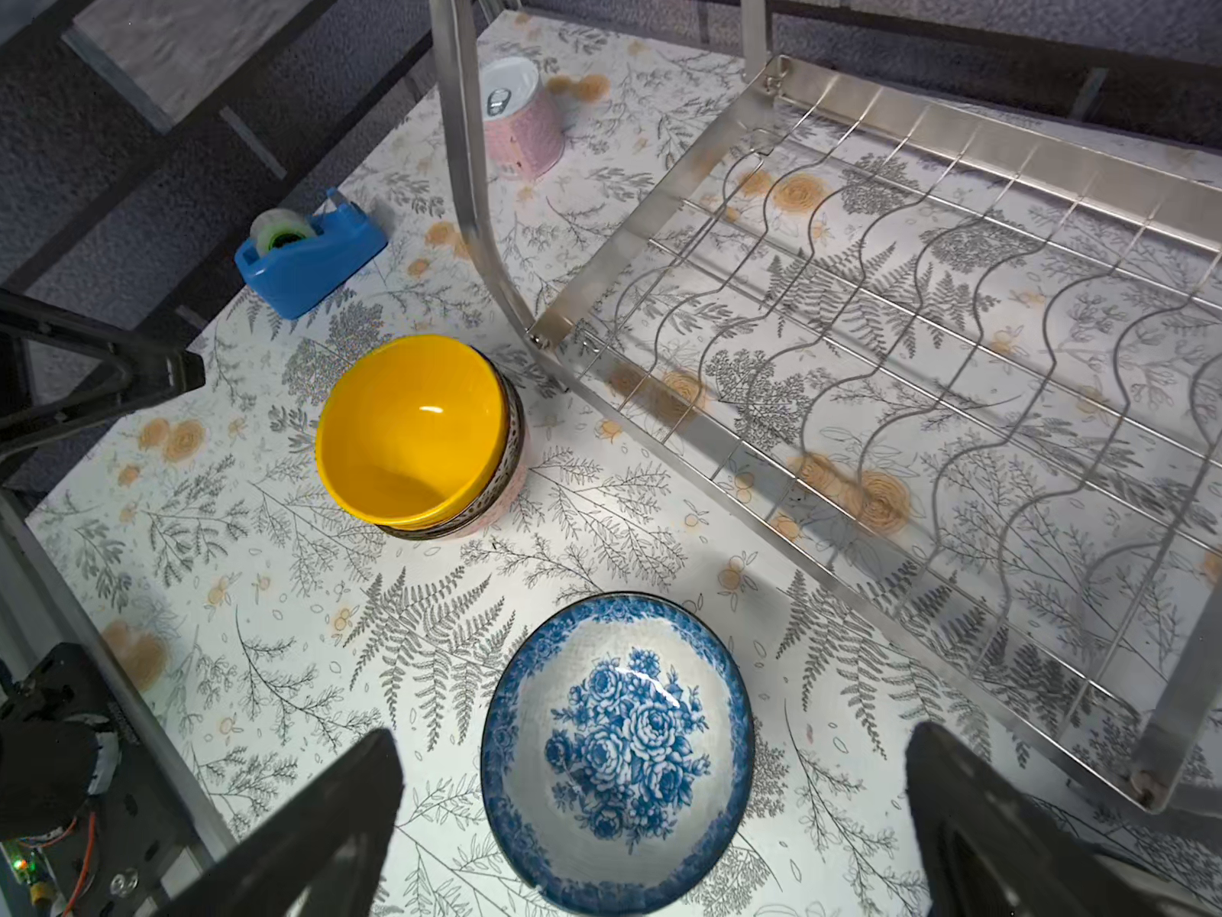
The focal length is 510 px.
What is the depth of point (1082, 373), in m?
0.318
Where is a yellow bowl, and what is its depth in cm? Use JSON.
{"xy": [410, 431], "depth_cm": 34.4}
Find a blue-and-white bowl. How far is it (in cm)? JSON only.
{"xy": [619, 727], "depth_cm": 26.7}
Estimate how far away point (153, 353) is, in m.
0.176
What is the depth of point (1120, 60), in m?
0.376
